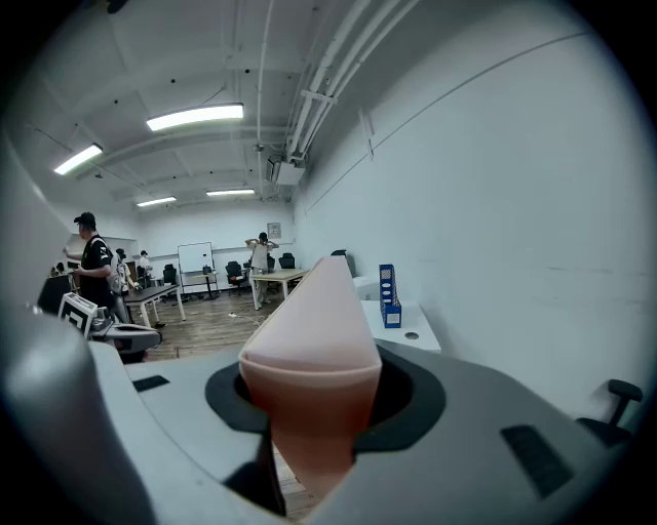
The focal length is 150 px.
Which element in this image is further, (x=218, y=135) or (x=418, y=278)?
(x=218, y=135)

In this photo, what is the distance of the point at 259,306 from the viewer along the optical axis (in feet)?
10.698

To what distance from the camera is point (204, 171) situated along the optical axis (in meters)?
3.129

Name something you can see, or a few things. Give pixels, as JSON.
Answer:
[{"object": "folder", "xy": [313, 360]}]

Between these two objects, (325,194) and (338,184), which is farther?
(325,194)

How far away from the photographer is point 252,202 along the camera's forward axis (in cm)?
501.6

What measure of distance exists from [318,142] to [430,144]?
2.446 m

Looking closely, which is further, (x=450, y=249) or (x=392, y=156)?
(x=392, y=156)

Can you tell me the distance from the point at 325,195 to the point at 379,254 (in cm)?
161.3

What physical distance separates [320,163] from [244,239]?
3820 millimetres

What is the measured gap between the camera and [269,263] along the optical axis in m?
4.333

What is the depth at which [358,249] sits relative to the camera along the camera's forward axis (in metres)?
1.834

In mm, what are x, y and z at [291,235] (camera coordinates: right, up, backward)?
(-1315, 933, -5619)

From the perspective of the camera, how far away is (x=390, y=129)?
1071 mm

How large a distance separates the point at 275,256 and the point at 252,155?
11.044ft

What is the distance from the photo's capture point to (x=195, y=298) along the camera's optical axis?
393.3cm

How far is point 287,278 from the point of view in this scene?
2.760 m

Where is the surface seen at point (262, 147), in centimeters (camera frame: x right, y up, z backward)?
(-101.4, 179.1, -203.1)
